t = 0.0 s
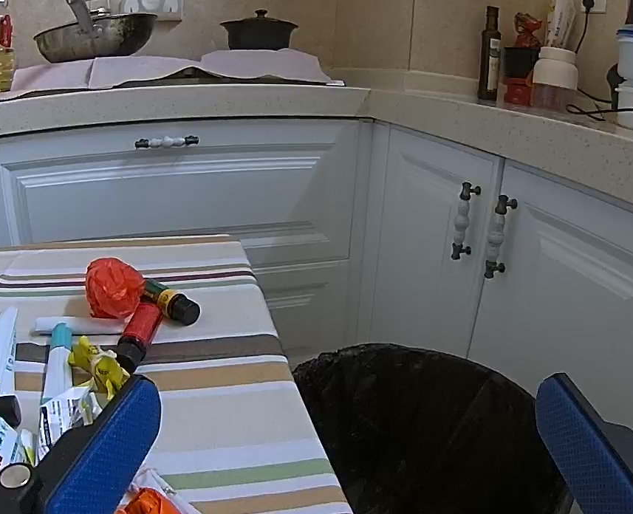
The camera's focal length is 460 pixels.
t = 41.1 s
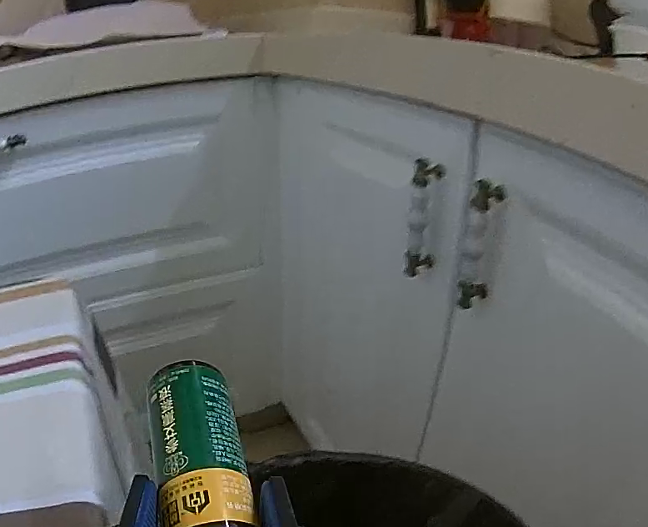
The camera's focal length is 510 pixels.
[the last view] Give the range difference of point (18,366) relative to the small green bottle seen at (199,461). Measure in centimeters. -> 16.4 centimeters.
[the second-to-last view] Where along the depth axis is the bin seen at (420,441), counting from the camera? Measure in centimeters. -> 46.4 centimeters.
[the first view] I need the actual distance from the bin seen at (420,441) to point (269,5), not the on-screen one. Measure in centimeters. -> 128.6 centimeters.
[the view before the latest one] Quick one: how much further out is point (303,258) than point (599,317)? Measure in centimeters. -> 55.9 centimeters.
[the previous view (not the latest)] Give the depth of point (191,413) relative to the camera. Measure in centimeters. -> 27.2 centimeters.
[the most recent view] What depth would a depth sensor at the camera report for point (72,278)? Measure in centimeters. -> 70.2 centimeters.
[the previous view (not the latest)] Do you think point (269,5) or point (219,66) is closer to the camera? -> Point (219,66).
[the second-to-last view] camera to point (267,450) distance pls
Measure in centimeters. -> 24.7 centimeters.
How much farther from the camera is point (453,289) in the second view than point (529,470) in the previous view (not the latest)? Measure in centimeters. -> 13.5 centimeters.
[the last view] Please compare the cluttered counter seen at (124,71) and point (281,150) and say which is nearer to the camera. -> The cluttered counter seen at (124,71).
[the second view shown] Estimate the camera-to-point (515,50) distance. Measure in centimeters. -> 33.8 centimeters.
